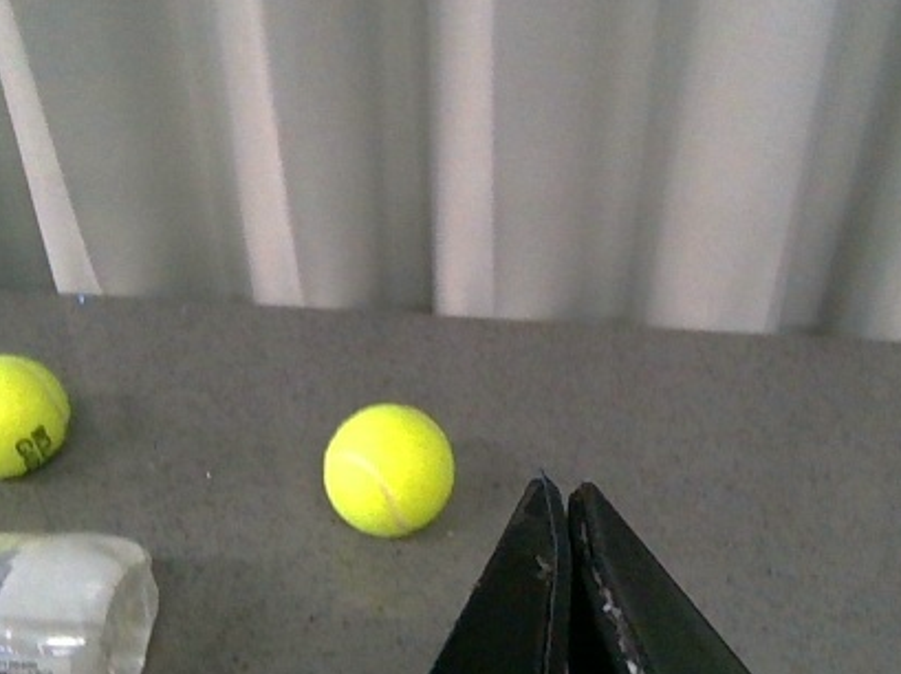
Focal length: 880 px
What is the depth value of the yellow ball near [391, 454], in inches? Estimated at 17 in.
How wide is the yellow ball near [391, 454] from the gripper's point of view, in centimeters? It measures about 6 cm.
